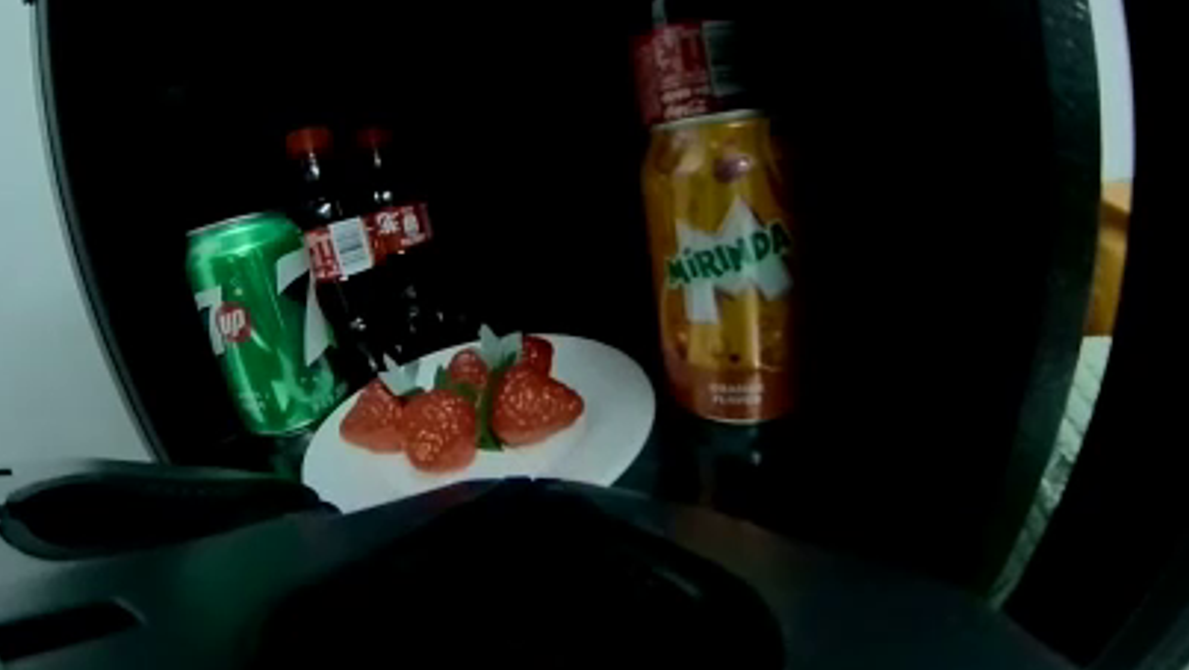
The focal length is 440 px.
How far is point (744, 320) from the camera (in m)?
0.138
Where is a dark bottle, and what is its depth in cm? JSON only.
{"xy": [340, 255], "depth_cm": 24.5}
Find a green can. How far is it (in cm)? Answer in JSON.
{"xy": [249, 270], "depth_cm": 18.6}
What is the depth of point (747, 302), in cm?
13.7
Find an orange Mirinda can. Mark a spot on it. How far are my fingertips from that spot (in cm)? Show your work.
Where the fingertips would meet: at (508, 481), depth ≈ 10.7 cm
Orange Mirinda can: at (715, 169), depth ≈ 13.4 cm
Ahead = object depth − fingertip depth = 13.4 − 10.7 = 2.7 cm
Right of the fingertips ≈ 6.4 cm
Down from the fingertips ≈ -8.5 cm
Total distance = √(ahead² + right² + down²) = √(2.7² + 6.4² + (-8.5)²) = 11.0 cm
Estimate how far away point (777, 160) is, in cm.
13.0
